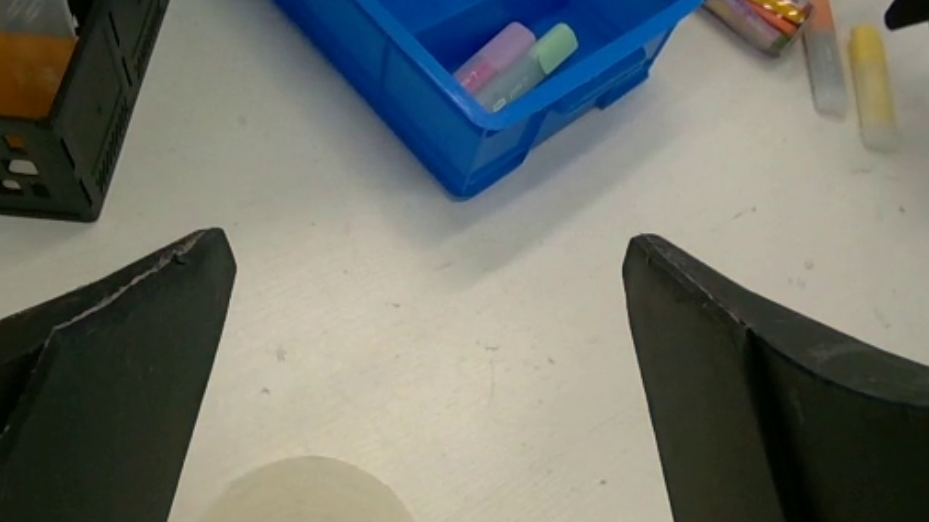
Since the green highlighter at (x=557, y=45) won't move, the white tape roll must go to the right in the image to meet it.
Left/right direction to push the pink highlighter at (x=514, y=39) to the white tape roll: left.
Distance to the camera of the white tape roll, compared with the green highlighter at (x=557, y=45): closer.
